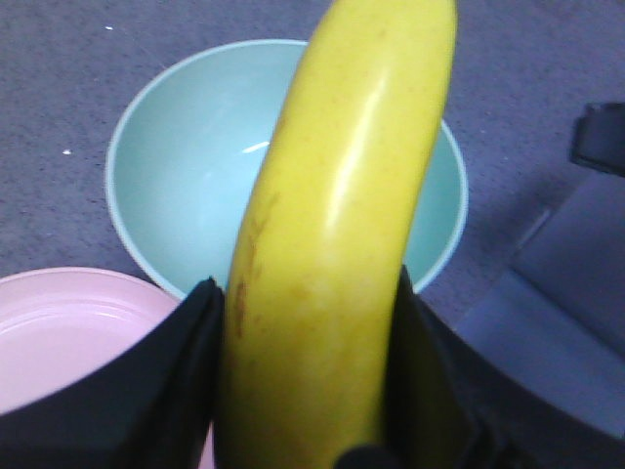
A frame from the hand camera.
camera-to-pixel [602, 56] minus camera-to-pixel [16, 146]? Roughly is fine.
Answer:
16 cm.
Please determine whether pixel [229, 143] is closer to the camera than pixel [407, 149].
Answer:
Nope.
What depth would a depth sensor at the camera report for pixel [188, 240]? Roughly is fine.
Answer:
31 cm.
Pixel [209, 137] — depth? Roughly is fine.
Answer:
34 cm.
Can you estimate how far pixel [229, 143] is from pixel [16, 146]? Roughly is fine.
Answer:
16 cm.
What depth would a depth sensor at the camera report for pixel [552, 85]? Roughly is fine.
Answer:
48 cm.
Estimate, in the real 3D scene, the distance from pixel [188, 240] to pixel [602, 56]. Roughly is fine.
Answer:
48 cm.
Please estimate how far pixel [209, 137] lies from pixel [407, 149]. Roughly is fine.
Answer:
25 cm.
